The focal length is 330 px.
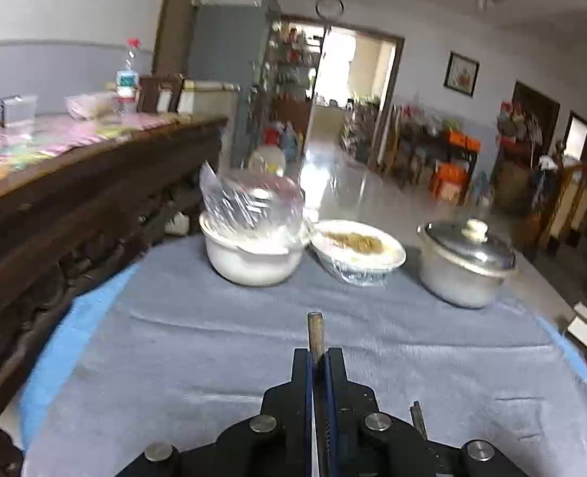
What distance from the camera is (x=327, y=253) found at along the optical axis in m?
0.60

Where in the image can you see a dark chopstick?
[316, 329]

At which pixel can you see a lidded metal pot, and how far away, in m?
(467, 269), 0.506 m

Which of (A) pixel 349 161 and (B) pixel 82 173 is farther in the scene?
(A) pixel 349 161

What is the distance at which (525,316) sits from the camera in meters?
0.55

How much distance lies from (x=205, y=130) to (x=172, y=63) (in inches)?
84.21

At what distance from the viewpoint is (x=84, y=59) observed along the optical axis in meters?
1.36

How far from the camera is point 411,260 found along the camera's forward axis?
2.301 ft

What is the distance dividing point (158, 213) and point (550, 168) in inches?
125.86

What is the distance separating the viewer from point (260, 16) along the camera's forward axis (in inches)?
94.56

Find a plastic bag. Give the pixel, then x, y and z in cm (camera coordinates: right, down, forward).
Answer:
(251, 205), at (-5.9, -4.6, 46.4)

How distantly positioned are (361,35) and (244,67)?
7.590ft

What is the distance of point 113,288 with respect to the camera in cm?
44.3

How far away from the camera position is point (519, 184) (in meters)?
3.95

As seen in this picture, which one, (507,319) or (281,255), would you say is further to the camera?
(507,319)

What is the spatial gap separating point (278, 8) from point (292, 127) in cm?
190.9

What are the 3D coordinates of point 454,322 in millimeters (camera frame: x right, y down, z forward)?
(273, 139, 506)

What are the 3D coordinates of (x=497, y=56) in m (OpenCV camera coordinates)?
(2.902, -2.786, 3.685)

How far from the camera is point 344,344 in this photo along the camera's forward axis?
0.43 meters

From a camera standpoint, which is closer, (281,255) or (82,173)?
(82,173)

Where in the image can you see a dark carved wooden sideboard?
(14, 253)

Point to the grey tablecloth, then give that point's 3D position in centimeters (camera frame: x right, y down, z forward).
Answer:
(204, 361), at (-10.5, 14.1, 36.0)
